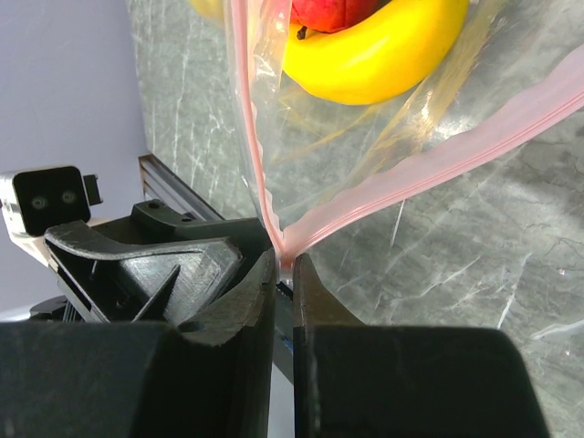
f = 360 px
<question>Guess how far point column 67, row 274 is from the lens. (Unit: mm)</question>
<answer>Approximately 193 mm.</answer>
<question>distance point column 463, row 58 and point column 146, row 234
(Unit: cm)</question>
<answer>roughly 20.6 cm</answer>
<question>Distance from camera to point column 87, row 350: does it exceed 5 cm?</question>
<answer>no</answer>
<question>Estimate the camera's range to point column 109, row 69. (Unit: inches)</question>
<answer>Roughly 21.8 in from the viewpoint.</answer>
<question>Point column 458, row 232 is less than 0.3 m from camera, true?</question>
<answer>yes</answer>
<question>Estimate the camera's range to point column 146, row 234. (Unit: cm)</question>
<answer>I'd estimate 22.6 cm.</answer>
